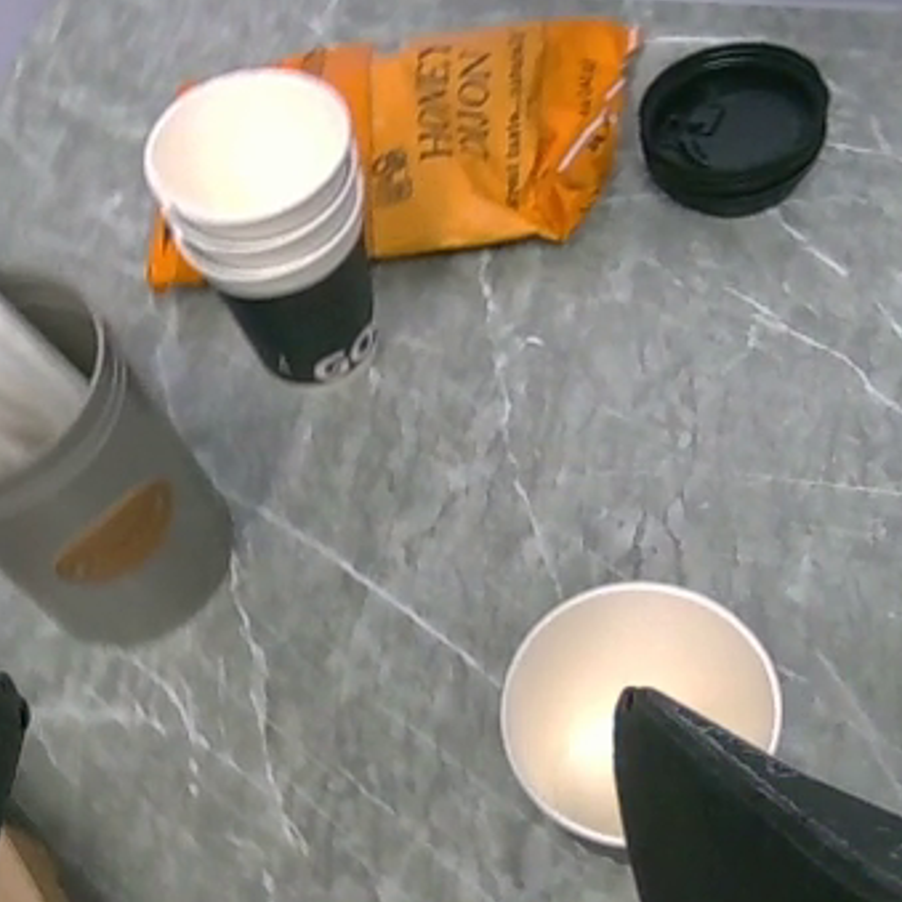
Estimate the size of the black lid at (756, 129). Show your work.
Actual size ≈ 9.0 cm
Edges: (642, 129), (826, 129)
Apparent size = 826 − 642 = 184 px
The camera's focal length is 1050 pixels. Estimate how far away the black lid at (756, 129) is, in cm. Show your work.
Depth = focal length × actual size ÷ apparent size = 1050 × 9.0 ÷ 184 = 51.4 cm
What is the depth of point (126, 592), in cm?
46.2
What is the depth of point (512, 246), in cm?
56.5
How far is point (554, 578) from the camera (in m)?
0.479
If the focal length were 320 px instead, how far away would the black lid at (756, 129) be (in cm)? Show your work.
Depth = focal length × actual size ÷ apparent size = 320 × 9.0 ÷ 184 = 15.7 cm
